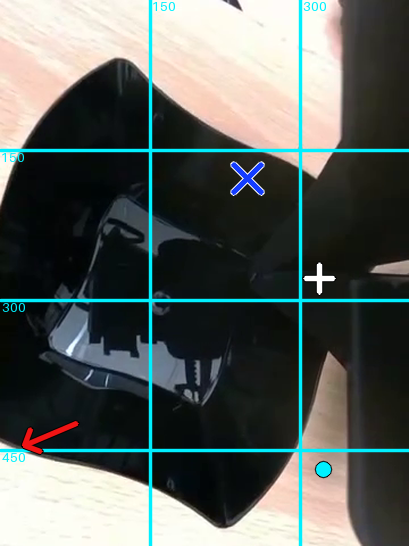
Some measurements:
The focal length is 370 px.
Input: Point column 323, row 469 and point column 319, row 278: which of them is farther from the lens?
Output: Point column 323, row 469
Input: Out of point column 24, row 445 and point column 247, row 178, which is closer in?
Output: Point column 24, row 445
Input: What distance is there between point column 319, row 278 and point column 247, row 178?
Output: 7.0 centimeters
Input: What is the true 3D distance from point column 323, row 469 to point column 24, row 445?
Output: 10.1 centimeters
